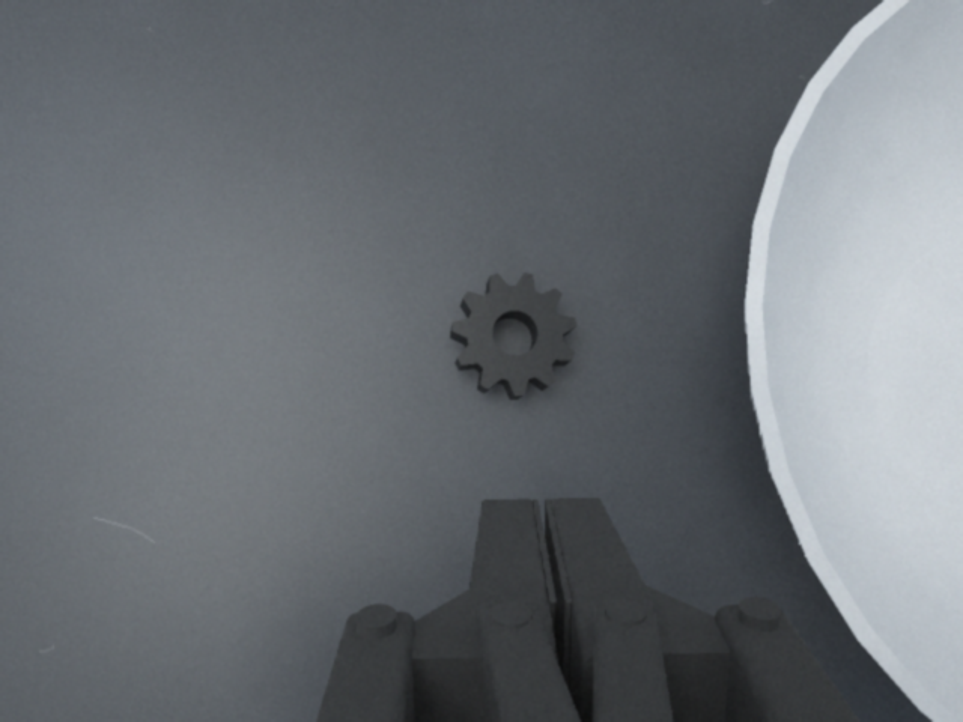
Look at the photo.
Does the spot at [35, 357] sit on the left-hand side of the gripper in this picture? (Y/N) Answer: Y
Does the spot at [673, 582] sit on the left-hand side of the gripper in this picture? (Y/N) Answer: N
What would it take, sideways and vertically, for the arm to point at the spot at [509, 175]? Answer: Shift 0.2 centimetres left and 5.5 centimetres up.
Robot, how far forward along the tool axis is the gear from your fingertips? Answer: 5.8 centimetres ahead.
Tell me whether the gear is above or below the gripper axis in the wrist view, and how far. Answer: Looks like 2.7 centimetres up.
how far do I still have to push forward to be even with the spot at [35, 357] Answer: 5.4 centimetres in the pointing direction.
